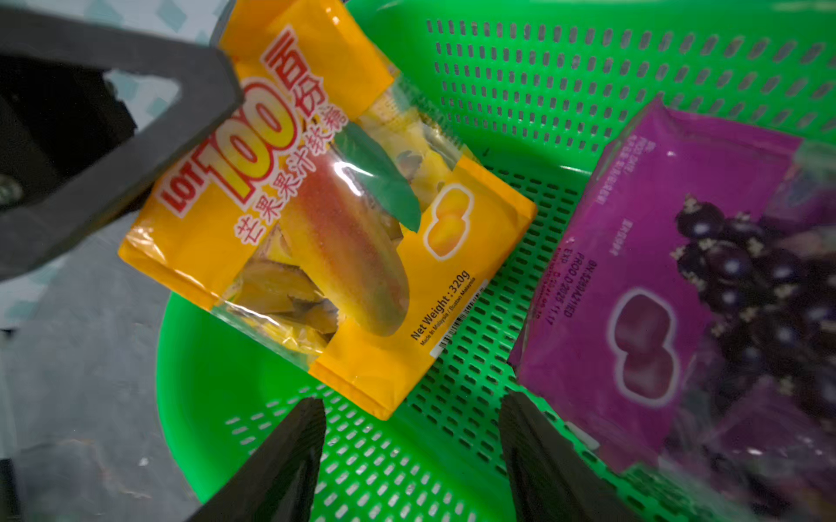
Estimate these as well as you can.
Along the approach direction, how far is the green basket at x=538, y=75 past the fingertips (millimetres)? 126 mm
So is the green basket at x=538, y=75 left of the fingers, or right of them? Right
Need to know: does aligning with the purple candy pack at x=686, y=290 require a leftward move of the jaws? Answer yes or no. No
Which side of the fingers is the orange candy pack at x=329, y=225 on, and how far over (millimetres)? Left by 37 mm
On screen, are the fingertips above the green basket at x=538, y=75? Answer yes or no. No
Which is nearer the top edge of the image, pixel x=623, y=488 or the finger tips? The finger tips
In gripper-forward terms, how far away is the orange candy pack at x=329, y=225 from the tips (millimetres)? 57 mm
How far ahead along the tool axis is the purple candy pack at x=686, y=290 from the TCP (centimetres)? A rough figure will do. 3 cm
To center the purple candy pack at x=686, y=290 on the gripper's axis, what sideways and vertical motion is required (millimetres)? Right by 106 mm / up by 25 mm
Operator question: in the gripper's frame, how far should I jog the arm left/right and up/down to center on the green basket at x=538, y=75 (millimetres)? Right by 69 mm / up by 98 mm
